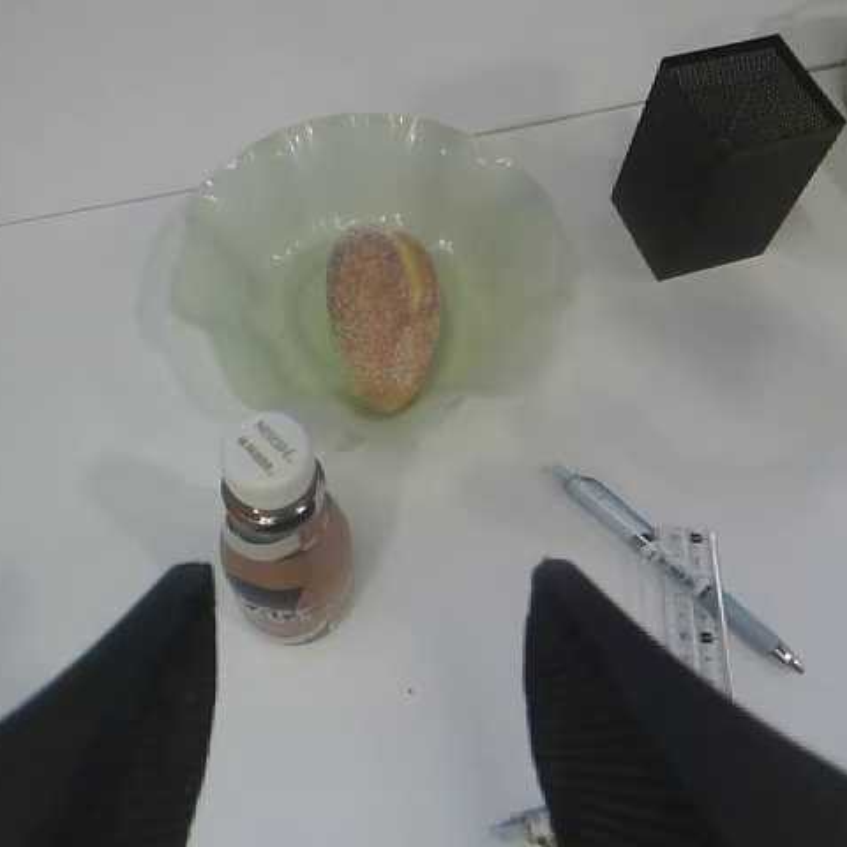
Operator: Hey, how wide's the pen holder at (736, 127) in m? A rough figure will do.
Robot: 0.10
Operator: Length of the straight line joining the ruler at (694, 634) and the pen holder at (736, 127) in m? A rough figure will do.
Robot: 0.26
